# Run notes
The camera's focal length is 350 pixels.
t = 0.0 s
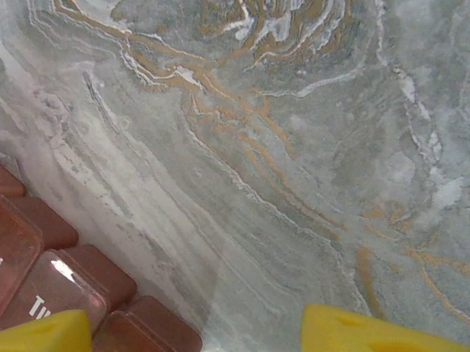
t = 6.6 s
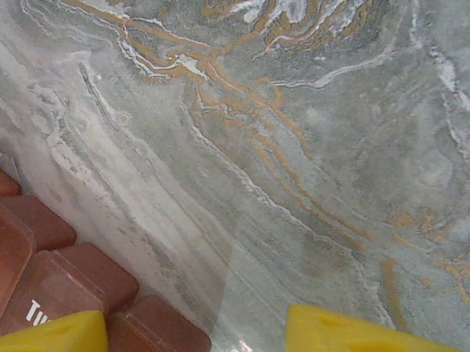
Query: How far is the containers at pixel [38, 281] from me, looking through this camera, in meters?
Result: 0.101
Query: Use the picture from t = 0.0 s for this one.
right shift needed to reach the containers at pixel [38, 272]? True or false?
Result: false
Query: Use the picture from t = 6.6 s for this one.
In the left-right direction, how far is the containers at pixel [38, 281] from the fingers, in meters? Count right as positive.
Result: -0.045
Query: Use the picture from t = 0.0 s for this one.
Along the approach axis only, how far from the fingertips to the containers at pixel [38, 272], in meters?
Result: 0.017
